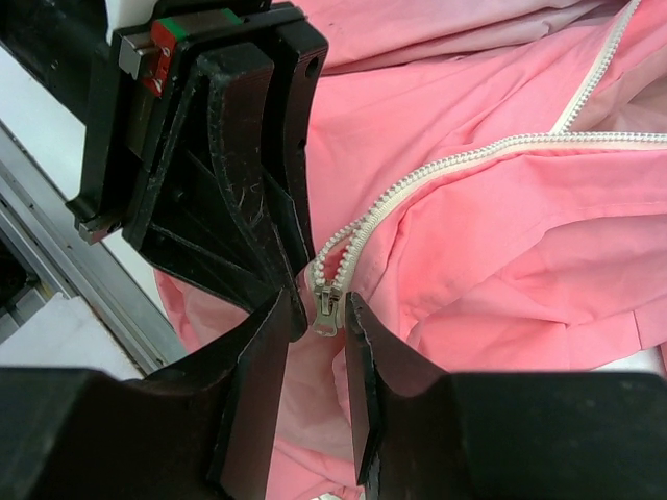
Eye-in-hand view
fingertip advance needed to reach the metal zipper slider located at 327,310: 1.0 centimeters.
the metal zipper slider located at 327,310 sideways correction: Right: 0.4 centimeters.
